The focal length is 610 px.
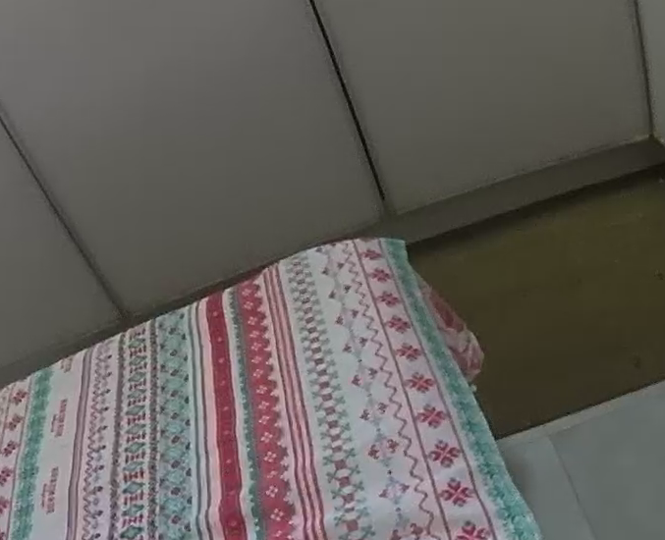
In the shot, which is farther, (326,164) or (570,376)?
(326,164)

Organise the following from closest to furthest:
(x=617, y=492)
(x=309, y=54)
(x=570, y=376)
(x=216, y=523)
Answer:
(x=216, y=523)
(x=617, y=492)
(x=570, y=376)
(x=309, y=54)

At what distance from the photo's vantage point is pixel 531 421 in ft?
2.184

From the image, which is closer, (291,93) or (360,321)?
(360,321)

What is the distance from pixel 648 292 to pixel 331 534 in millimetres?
580

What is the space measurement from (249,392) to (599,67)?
690 mm

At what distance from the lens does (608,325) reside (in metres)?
0.738

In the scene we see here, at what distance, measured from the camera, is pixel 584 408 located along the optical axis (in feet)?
2.154

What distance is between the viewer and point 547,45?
2.724ft

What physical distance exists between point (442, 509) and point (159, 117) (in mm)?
626

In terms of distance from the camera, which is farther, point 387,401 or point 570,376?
point 570,376

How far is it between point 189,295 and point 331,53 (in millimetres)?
384

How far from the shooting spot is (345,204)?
0.912 metres

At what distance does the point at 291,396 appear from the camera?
42.1 centimetres

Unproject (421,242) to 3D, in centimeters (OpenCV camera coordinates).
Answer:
(12.4, -4.1, 95.8)

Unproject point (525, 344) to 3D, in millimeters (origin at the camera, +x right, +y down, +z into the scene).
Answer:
(218, 80, 753)

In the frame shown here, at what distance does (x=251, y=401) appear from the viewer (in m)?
0.428

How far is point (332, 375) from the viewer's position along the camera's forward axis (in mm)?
423

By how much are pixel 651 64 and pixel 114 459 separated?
2.535 feet

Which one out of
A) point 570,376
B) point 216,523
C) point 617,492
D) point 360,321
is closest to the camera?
point 216,523

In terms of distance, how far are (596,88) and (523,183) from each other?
0.562 ft

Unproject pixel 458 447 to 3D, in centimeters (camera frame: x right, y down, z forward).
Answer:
(6.8, 9.4, 35.5)

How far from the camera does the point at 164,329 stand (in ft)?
1.672
